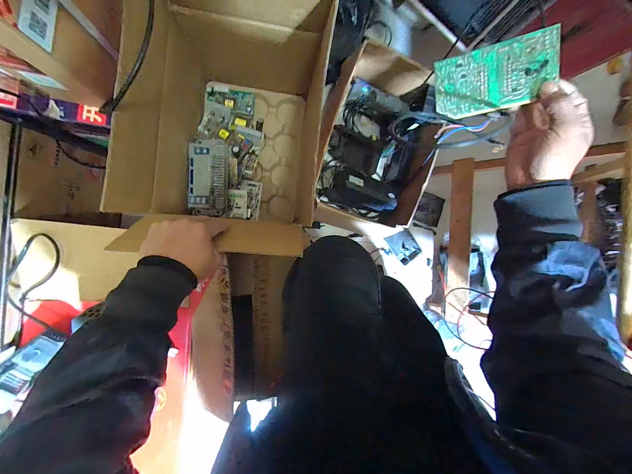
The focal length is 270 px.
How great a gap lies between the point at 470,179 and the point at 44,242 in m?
0.94

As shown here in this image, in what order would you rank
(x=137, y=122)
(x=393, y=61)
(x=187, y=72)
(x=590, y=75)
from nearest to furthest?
(x=137, y=122) → (x=187, y=72) → (x=393, y=61) → (x=590, y=75)

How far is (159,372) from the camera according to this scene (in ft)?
0.93

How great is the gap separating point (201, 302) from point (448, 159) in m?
0.75

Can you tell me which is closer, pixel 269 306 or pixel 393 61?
pixel 269 306

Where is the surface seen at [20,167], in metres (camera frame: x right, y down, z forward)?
(-0.484, -0.114, 0.443)

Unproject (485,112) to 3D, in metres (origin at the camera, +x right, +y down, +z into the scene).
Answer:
(0.232, -0.170, 0.371)

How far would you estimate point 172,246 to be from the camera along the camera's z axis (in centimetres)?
34.4

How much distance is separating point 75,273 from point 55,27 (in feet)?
1.18

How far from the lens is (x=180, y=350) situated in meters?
0.52

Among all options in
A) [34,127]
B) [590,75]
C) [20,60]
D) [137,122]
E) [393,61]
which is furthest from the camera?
[590,75]

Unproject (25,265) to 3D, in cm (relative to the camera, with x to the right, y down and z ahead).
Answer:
(-48.6, 4.8, 45.2)

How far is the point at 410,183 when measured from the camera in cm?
73.2

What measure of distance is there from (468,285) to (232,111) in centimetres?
80.3

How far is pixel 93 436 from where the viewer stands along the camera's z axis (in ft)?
0.71

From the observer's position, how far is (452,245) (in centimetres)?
81.6

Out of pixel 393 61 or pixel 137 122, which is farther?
pixel 393 61

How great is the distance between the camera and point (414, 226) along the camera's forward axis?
2.838 ft

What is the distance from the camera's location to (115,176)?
0.37 meters

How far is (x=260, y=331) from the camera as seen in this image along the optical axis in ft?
1.61

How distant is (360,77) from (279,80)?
0.22 metres

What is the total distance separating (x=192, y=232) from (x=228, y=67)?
1.650 ft

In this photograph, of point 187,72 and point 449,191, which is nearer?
point 187,72
